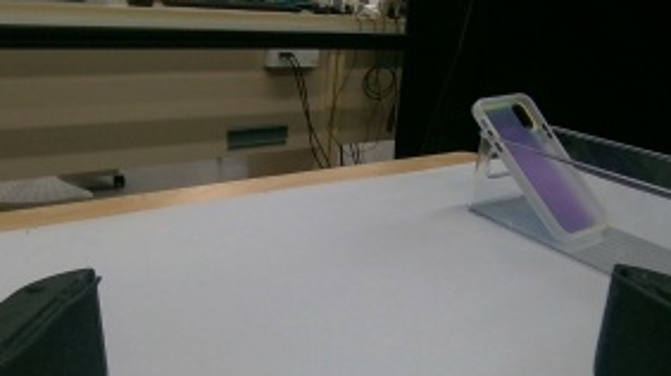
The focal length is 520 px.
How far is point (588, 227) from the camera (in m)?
0.429
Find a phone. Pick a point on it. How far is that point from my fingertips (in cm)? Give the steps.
Where the fingertips would meet: pixel (339, 288), depth ≈ 11.4 cm
Phone: pixel (517, 132), depth ≈ 45.9 cm
Forward = object depth − fingertip depth = 45.9 − 11.4 = 34.5 cm
Right of the fingertips ≈ 18.8 cm
Down from the fingertips ≈ -11.7 cm
Straight-line distance = √(forward² + right² + down²) = √(34.5² + 18.8² + (-11.7)²) = 41.0 cm
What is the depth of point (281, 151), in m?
1.686
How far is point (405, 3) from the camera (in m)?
1.514
